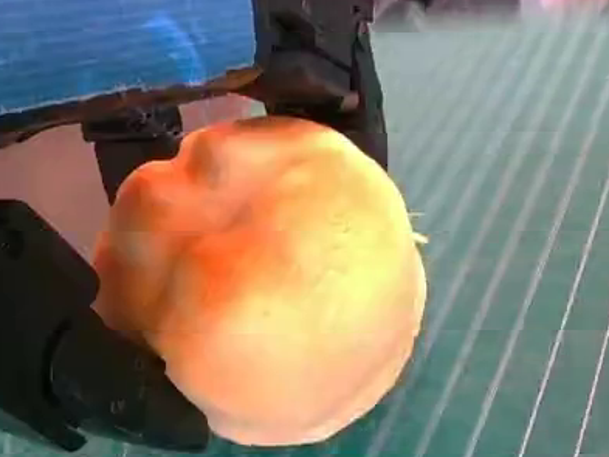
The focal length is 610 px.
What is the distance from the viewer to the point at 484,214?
0.636 feet

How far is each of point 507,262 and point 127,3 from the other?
0.140 m

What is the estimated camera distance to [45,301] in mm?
84

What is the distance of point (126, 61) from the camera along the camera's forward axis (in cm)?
6.4

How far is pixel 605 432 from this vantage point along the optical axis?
132 mm

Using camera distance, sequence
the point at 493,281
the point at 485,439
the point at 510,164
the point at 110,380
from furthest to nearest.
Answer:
the point at 510,164 → the point at 493,281 → the point at 485,439 → the point at 110,380

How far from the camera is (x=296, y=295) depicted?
0.101 metres

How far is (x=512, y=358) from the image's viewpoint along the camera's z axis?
151mm

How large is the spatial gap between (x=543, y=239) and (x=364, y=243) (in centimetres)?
9.2

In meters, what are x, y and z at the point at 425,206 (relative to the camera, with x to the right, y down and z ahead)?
(0.039, -0.007, 0.205)

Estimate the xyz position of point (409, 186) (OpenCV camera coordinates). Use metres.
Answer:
(0.036, -0.015, 0.216)

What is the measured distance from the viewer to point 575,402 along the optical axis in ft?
0.455

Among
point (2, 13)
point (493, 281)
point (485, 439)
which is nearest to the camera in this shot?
point (2, 13)

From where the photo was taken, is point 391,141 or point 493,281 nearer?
point 493,281

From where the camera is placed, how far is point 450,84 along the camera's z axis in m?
0.265

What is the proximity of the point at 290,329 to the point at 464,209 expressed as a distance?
11.3 cm

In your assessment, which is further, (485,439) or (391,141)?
(391,141)

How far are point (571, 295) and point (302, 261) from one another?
0.297ft

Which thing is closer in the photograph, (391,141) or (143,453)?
(143,453)

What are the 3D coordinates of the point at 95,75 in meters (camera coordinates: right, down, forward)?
(-0.022, -0.016, 0.062)

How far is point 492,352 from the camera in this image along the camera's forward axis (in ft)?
0.507

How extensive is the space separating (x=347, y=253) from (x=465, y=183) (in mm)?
115

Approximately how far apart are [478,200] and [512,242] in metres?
0.023
